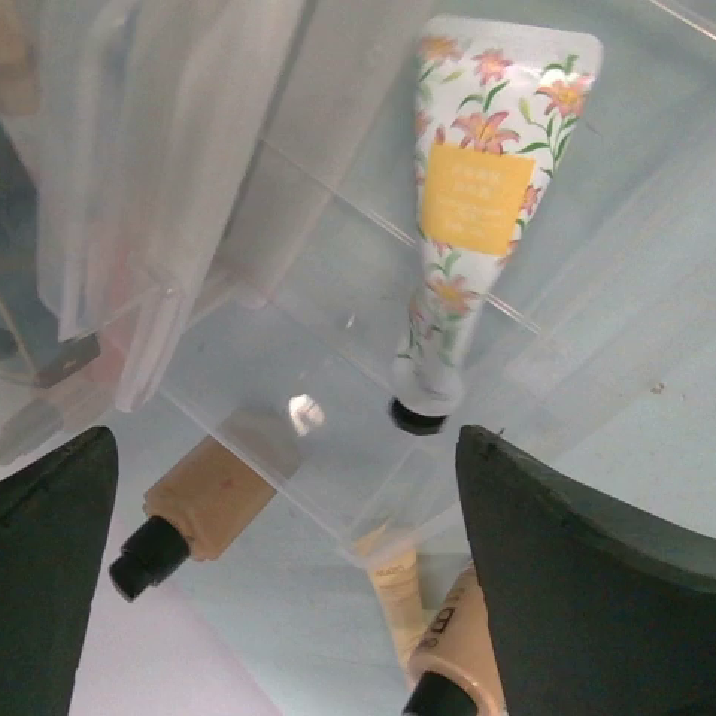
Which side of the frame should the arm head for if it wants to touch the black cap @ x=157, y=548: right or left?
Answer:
left
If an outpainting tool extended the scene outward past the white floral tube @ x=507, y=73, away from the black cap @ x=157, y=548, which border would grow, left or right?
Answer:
right
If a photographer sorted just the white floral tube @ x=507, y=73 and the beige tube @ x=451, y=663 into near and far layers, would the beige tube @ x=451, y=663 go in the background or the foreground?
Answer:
the background
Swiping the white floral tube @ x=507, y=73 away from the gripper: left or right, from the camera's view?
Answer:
right
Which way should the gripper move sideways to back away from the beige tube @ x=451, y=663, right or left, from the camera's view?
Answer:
left
